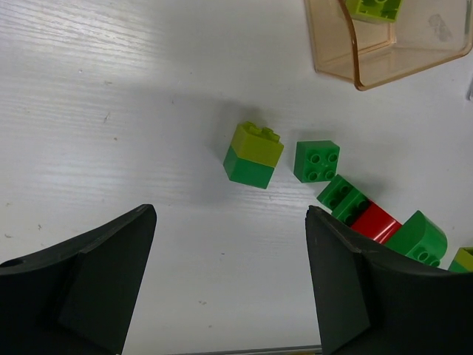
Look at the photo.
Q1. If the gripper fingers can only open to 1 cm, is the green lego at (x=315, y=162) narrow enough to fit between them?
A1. No.

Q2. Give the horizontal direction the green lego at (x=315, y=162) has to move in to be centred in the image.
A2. Left.

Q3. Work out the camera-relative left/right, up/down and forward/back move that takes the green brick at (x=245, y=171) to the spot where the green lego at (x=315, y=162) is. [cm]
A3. Right: 5.9 cm / up: 0.9 cm / forward: 1.9 cm.

